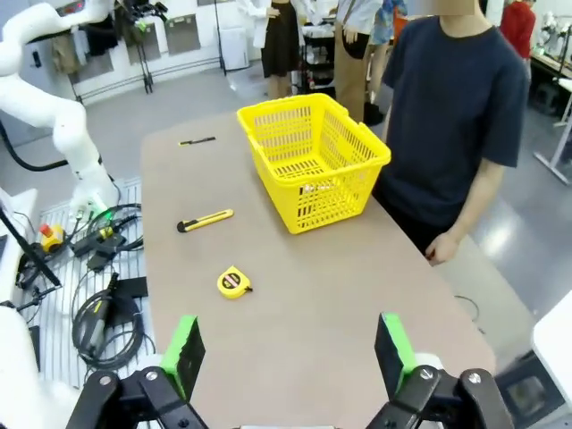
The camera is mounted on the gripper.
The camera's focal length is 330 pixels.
I'm curious how wide the tape measure is. Measure in cm.
Answer: 6.2 cm
I'd like to know which is nearer the camera: the basket or the tape measure.
Answer: the tape measure
